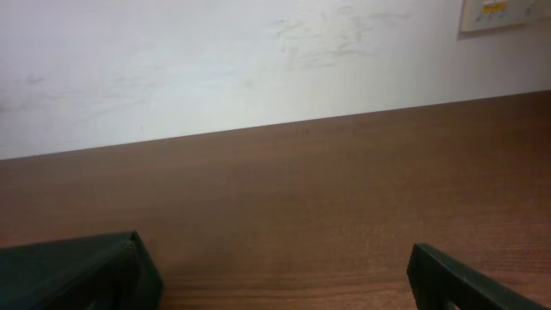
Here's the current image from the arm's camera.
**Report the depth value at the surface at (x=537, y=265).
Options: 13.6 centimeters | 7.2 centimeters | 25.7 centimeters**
25.7 centimeters

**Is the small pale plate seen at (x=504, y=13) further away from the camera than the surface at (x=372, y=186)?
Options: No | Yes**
Yes

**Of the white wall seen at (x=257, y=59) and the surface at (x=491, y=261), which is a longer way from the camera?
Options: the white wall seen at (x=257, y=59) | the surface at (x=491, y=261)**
the white wall seen at (x=257, y=59)

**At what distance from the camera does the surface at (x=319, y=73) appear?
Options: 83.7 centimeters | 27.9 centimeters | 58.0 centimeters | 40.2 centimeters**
58.0 centimeters

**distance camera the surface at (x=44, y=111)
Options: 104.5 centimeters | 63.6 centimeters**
63.6 centimeters

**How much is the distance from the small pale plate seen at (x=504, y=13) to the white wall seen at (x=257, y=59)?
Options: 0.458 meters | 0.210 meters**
0.458 meters

